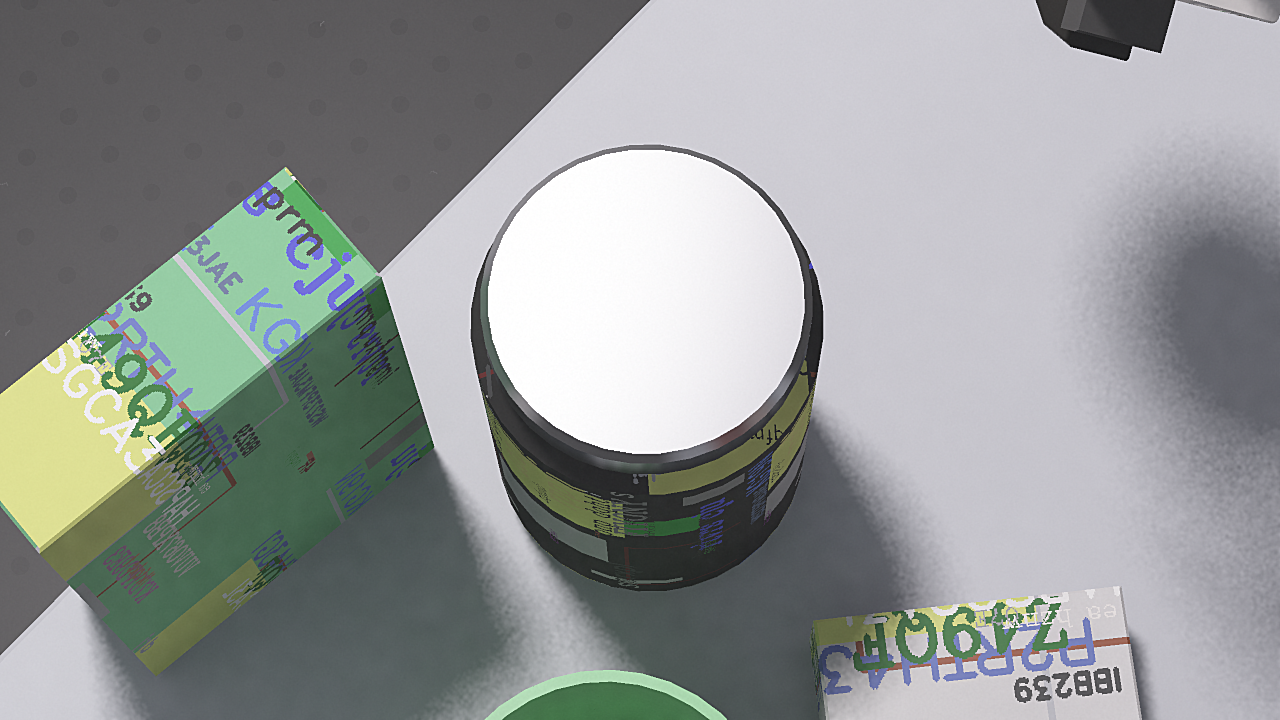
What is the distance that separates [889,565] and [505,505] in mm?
109

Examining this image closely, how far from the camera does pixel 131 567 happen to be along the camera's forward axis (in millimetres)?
786

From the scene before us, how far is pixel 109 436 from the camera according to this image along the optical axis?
2.400 feet

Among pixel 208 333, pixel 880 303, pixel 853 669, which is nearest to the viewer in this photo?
pixel 208 333

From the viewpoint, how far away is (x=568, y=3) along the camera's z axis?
171.3cm

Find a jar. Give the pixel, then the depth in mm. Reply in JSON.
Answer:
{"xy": [648, 364], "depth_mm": 758}

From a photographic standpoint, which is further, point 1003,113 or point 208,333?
point 1003,113

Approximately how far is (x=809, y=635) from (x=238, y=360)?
0.725 feet

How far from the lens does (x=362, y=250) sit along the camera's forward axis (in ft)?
5.51

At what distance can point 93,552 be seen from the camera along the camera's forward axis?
0.75 m

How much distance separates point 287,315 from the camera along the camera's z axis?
738mm

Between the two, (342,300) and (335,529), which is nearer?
(342,300)

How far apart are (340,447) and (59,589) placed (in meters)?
0.83

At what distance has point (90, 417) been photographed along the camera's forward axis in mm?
733

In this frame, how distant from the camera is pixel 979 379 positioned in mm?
908

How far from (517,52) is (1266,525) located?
870 mm

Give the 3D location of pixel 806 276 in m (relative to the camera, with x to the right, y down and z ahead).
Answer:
(0.040, -0.020, 0.764)

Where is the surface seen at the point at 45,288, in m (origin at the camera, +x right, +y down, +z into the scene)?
(-0.310, -0.037, 1.675)
